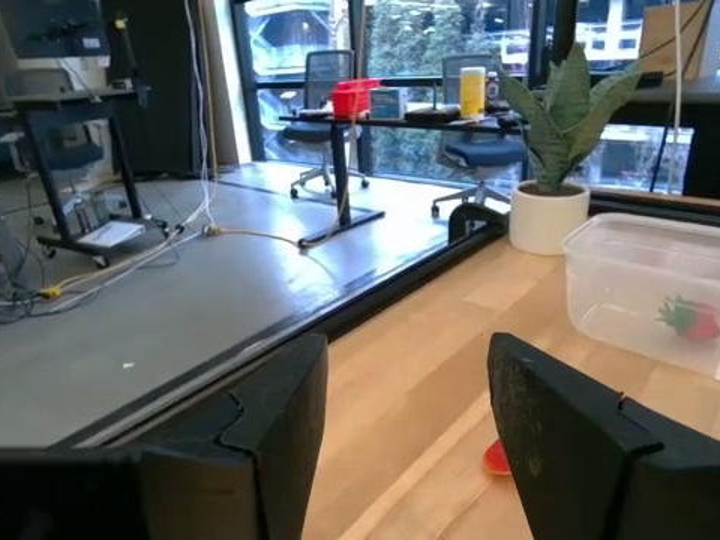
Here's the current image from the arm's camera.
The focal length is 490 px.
**How far away from the viewer does the spot at (17, 201) sit in metres? Digits only.**
3.7

**How far away from the viewer does the spot at (17, 348) sit in metres? Digits only.**
2.2

**How far away from the viewer does the spot at (356, 149) sit in metres? Digits only.**
4.2

**How far away from the viewer does the spot at (387, 101) sit in metres? Digits only.**
2.5

**How far away from the viewer does the spot at (174, 177) sit in metres? Digits only.**
4.7

